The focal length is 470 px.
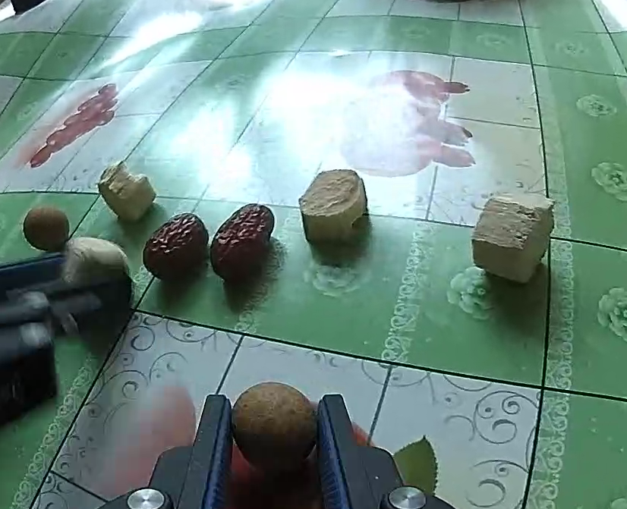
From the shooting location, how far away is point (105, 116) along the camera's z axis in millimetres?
281

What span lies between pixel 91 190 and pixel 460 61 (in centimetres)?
21.7

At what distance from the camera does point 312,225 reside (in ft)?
0.553

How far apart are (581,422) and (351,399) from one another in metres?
0.070

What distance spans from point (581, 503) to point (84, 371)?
0.169 metres

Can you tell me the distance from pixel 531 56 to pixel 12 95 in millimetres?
413

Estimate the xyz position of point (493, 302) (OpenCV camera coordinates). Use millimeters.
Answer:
(59, 15, 144)

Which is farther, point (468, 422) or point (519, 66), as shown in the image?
point (519, 66)

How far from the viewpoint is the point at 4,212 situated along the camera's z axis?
9.36 inches

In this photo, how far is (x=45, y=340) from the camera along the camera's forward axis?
9.0cm

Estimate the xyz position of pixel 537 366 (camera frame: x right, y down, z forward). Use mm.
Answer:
(68, 32, 127)

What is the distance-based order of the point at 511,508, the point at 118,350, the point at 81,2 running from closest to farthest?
the point at 511,508 → the point at 118,350 → the point at 81,2

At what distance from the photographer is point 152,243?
169 millimetres

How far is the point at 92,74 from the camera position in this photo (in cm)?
33.9

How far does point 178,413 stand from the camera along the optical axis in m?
0.138

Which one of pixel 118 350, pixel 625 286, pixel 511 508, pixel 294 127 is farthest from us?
pixel 294 127

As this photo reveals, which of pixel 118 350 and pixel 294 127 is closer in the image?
pixel 118 350

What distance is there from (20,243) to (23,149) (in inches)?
4.57

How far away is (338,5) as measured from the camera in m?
0.329

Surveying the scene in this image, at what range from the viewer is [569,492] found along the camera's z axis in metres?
0.101

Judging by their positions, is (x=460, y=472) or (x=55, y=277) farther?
(x=55, y=277)

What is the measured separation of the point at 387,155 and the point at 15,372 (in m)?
0.166

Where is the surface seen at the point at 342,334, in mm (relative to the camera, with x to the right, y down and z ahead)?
(9, 25, 147)
